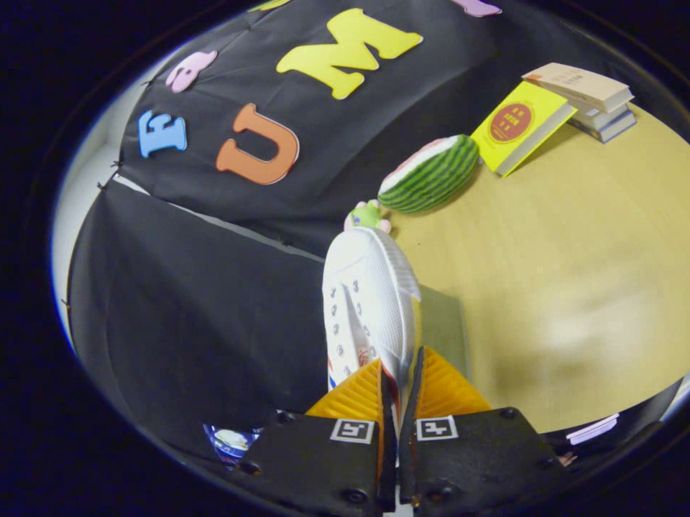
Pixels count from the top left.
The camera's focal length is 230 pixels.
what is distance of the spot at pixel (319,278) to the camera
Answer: roughly 44.1 in
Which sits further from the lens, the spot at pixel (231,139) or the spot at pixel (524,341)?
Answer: the spot at pixel (231,139)
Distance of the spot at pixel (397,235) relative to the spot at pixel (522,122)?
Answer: roughly 19.3 in
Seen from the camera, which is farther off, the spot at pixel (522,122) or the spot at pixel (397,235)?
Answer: the spot at pixel (397,235)
